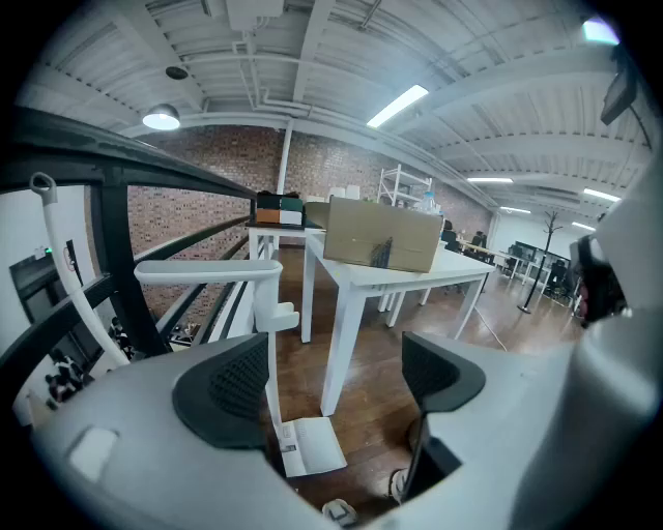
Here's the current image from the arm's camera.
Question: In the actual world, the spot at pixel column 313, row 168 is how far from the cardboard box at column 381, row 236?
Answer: 3149 mm

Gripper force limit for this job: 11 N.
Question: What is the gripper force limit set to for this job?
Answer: 11 N

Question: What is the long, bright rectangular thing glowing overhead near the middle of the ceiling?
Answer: It is a ceiling light fixture.

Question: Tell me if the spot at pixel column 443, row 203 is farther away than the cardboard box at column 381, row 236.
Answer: yes

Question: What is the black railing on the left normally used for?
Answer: Keeping people from falling

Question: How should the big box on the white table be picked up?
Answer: With a firm grip on opposite sides

